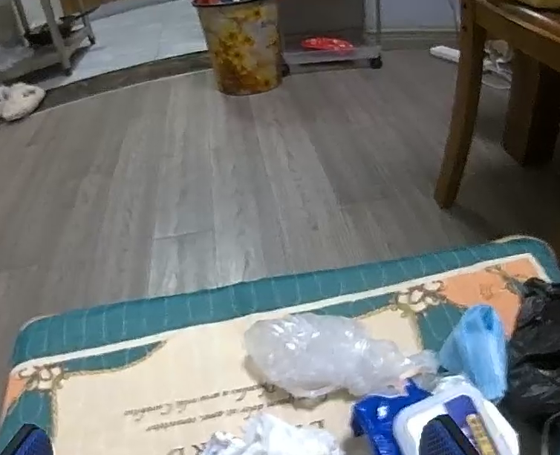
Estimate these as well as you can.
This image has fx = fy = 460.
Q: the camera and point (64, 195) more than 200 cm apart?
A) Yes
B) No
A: B) No
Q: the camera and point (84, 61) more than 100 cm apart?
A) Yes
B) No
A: A) Yes
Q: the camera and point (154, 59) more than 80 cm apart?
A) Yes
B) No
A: A) Yes
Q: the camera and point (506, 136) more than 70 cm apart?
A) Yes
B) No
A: A) Yes
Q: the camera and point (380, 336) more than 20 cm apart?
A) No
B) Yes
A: B) Yes
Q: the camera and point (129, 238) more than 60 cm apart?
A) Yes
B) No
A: A) Yes
